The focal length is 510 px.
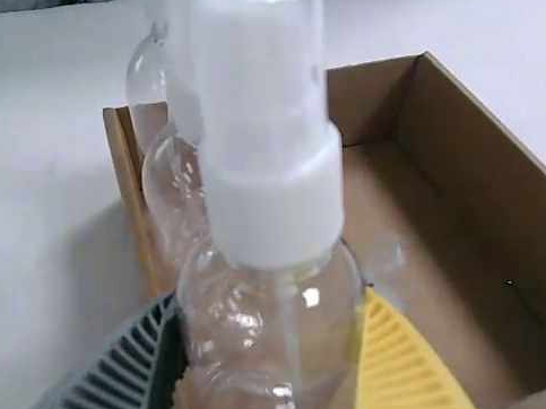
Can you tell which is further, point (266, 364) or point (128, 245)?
point (128, 245)

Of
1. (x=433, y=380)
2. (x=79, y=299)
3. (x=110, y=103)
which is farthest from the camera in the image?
(x=110, y=103)

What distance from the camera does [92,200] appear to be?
0.27 m

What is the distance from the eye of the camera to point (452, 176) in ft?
0.85

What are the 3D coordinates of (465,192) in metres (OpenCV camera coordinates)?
(0.093, -0.006, 0.253)

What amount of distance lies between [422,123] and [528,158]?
6.8 cm

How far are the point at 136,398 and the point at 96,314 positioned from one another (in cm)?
13.6

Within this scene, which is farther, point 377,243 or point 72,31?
point 72,31

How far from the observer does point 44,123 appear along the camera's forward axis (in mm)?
316

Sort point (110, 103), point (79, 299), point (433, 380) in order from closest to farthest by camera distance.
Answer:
point (433, 380) < point (79, 299) < point (110, 103)

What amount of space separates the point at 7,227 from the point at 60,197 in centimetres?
3.0

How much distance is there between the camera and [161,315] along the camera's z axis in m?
0.12

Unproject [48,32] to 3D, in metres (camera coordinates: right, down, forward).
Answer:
(-0.174, -0.133, 0.394)

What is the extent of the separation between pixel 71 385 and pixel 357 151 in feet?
0.74

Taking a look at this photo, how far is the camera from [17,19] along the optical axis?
0.41m

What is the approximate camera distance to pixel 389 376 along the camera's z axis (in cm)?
9.8

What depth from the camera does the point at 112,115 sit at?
228mm

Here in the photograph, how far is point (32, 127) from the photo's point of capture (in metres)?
0.32

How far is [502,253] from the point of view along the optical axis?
236mm

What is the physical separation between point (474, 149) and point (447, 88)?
3.3 cm

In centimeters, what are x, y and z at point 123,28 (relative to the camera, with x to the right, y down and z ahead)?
(-11.5, -13.5, 39.7)

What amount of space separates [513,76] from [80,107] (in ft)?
0.91

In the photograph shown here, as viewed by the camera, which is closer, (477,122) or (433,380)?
(433,380)
